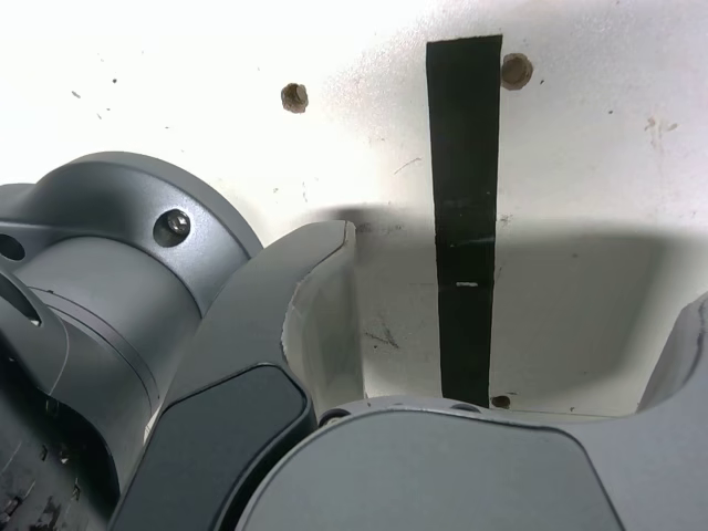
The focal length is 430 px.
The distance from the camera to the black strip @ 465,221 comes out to one hundred forty-five millimetres.
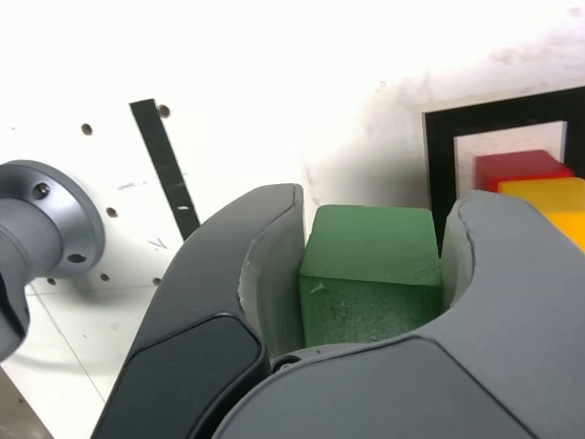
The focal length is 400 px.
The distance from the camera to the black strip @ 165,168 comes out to two hundred ninety-one millimetres.
